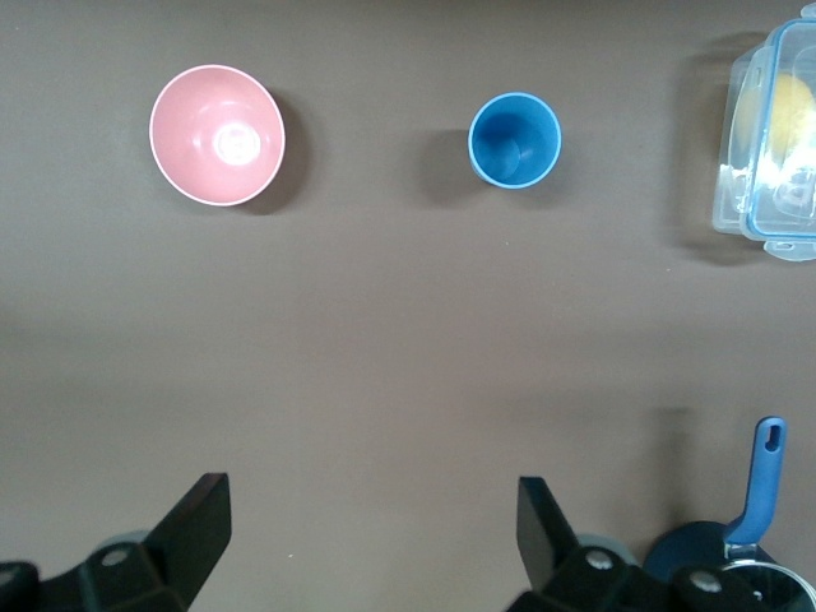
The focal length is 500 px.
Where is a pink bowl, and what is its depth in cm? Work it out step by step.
Pixel: (217, 124)
Edges: (167, 85), (267, 185)
Span in pixels = √((267 − 167)² + (185 − 85)²) = 141 px
Actual span ≈ 13.6 cm
Depth = focal length × actual span / span in pixels = 500 × 13.6 / 141 = 48.2 cm
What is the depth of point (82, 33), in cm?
52.3
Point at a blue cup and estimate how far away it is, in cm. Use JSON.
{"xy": [514, 139], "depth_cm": 52.2}
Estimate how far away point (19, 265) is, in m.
0.566
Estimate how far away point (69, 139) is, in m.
0.542
